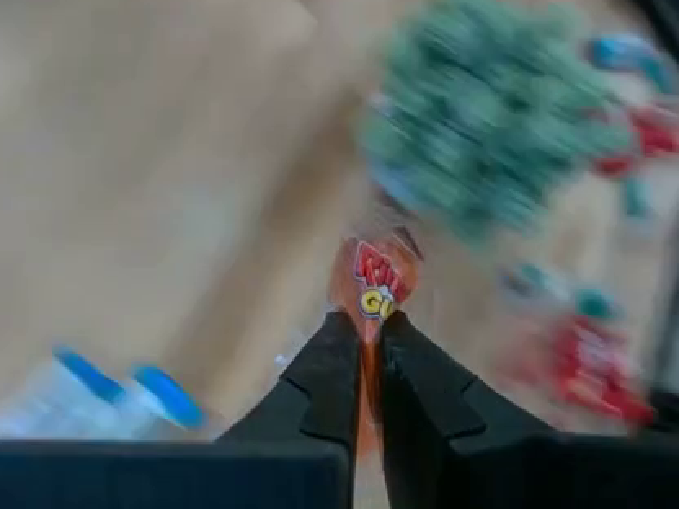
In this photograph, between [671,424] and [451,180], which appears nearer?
[451,180]

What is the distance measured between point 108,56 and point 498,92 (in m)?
0.207

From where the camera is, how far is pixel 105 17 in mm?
282

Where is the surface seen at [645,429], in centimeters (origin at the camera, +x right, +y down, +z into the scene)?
(27.6, 15.9, 48.8)

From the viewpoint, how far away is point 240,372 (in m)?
0.298

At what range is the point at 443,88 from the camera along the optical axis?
0.880ft

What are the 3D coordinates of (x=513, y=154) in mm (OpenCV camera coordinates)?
(89, -52, 275)

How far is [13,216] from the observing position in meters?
0.246

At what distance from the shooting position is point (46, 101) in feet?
0.854

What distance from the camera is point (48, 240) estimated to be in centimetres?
25.3

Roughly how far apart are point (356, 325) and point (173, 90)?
0.249m

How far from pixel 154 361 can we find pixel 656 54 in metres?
0.664

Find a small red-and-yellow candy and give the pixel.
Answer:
[376,284]

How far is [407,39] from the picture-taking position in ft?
0.885

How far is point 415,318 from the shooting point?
37.5 cm

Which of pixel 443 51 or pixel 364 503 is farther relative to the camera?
pixel 364 503

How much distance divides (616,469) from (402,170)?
27.2 cm

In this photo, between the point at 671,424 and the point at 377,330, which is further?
the point at 671,424
